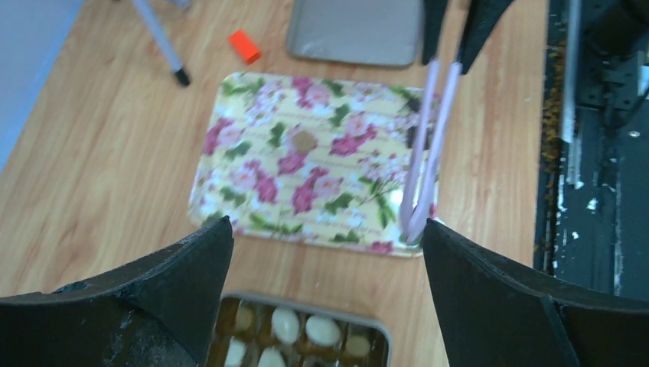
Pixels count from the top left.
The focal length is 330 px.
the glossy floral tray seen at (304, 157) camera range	0.424 meters
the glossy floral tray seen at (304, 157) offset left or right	left: 0.032 meters
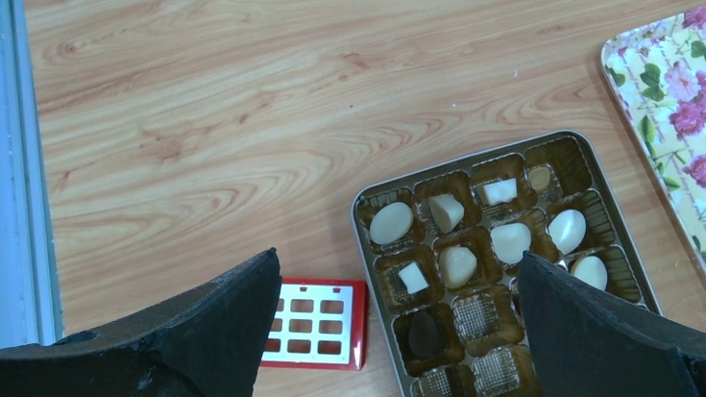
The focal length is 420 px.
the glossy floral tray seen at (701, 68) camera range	0.369 meters
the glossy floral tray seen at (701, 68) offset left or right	right: 0.270 meters
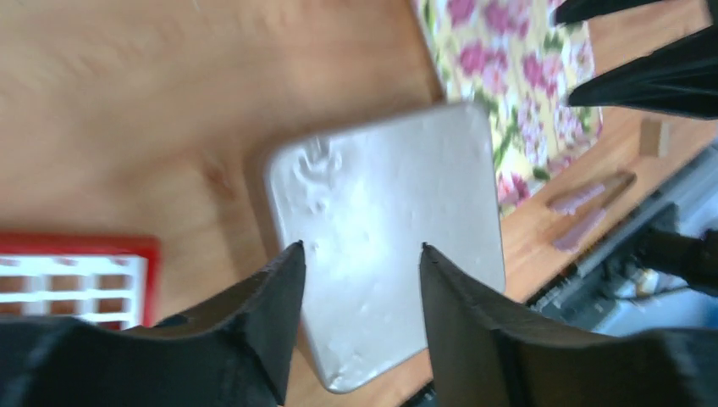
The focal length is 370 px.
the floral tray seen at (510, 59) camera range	0.369 meters
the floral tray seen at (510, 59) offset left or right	right: 0.147 meters
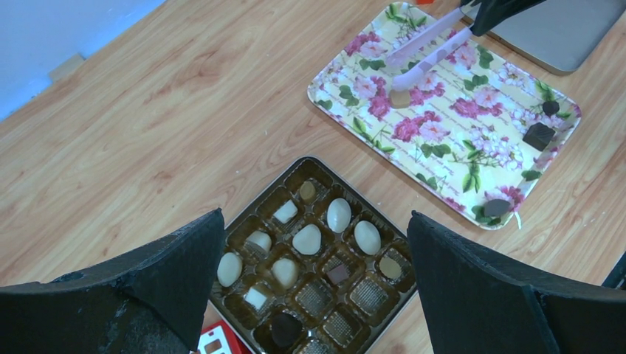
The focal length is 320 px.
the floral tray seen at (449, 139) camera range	0.405 meters
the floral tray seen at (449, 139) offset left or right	right: 0.166 meters
